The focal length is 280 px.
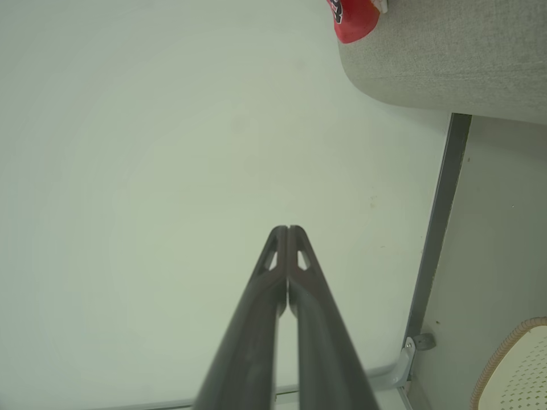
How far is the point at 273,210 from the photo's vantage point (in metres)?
0.631

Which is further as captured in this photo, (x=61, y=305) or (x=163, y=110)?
(x=61, y=305)

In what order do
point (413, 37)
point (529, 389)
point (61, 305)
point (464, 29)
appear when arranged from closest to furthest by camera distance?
point (464, 29)
point (413, 37)
point (529, 389)
point (61, 305)

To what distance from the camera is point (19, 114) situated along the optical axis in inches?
20.63

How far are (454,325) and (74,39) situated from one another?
38.97 inches

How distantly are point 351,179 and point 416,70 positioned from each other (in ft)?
1.227

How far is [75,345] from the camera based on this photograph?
74.3cm

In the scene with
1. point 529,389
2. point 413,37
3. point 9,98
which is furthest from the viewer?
point 9,98

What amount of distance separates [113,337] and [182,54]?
708 millimetres

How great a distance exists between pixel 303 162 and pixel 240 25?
262mm

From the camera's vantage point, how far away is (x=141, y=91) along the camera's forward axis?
1.724ft

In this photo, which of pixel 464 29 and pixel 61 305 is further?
pixel 61 305

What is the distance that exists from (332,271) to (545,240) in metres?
0.437

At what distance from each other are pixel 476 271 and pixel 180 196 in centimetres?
67.2

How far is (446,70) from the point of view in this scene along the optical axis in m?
0.207

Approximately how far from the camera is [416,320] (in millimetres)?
785

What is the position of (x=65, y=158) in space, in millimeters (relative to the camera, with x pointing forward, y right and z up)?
(561, -392, 87)

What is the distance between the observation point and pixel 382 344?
82.8 centimetres

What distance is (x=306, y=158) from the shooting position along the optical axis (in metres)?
0.587

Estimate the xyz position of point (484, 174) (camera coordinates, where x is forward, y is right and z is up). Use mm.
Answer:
(540, 441, 66)

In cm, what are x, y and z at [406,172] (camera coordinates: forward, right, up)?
(60.9, 30.2, 7.4)

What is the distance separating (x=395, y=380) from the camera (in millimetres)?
813

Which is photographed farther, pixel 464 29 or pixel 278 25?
pixel 278 25
